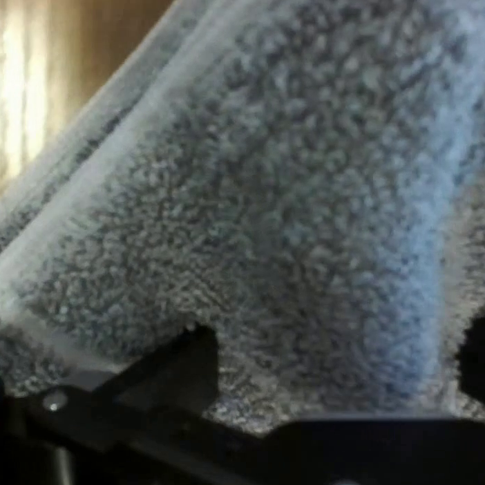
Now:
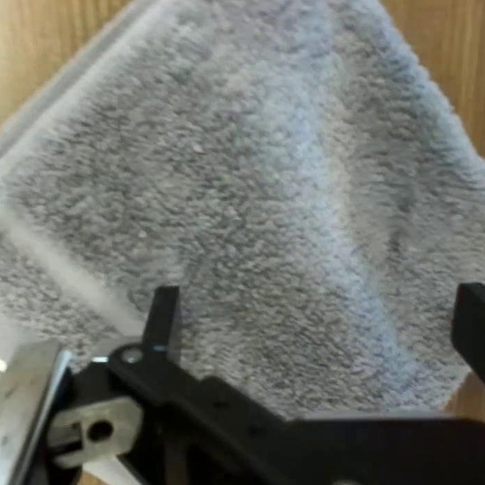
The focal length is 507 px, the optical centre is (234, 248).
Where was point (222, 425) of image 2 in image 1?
on the gripper
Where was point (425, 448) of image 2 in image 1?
on the gripper
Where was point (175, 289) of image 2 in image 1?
on the gripper
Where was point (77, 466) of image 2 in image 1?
on the gripper
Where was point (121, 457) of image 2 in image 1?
on the gripper
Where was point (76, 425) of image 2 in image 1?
on the gripper
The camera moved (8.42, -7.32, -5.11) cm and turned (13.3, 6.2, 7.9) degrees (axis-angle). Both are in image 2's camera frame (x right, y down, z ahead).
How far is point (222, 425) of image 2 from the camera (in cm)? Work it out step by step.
Match in image 1: it moves with the camera, so can't triangulate
Estimated depth ≈ 8.5 cm
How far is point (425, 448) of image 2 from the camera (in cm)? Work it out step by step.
Match in image 1: it moves with the camera, so can't triangulate
Estimated depth ≈ 8.8 cm
